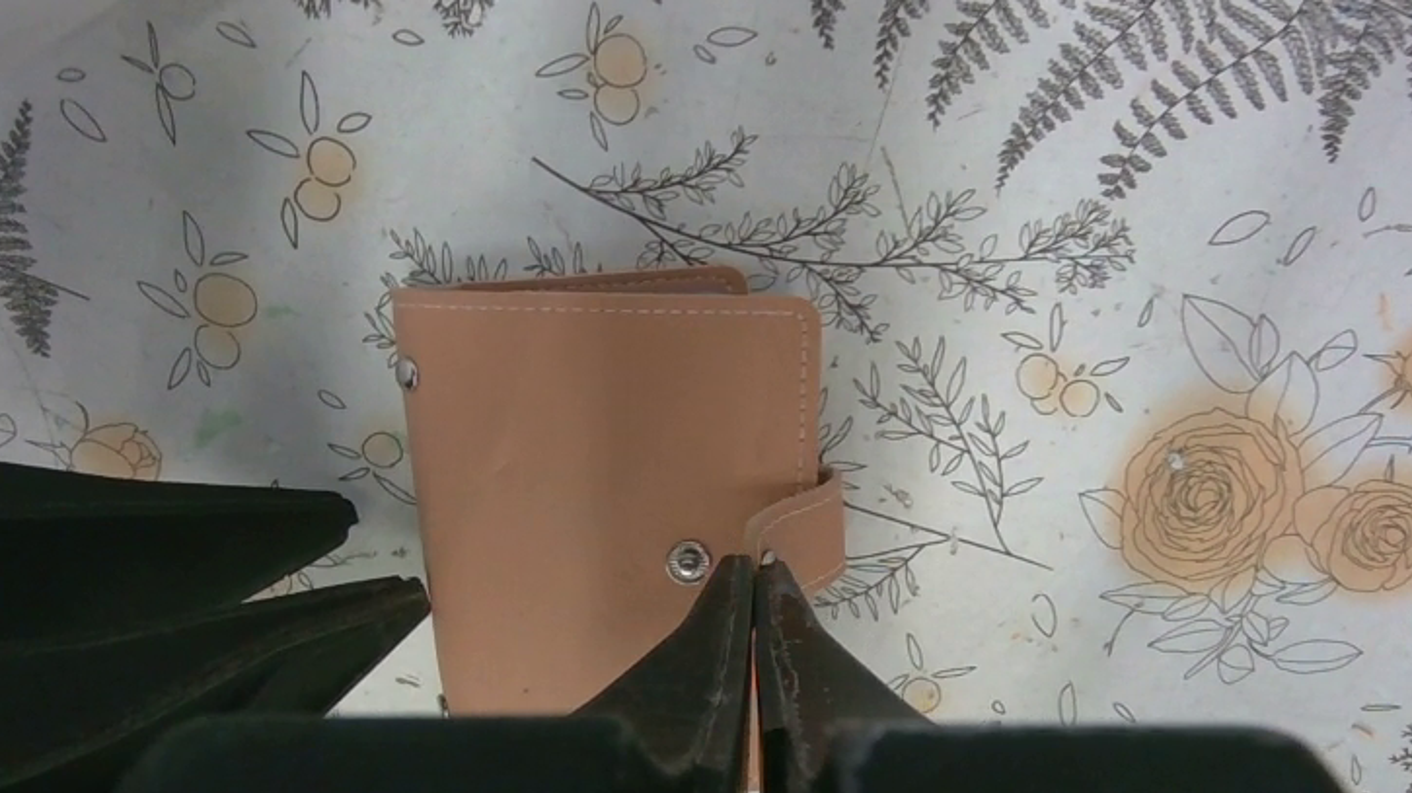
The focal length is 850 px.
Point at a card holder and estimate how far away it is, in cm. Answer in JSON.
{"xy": [610, 394], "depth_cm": 15.7}
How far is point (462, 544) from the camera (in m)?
0.17
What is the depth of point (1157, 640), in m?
0.19
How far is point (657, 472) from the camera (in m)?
0.16
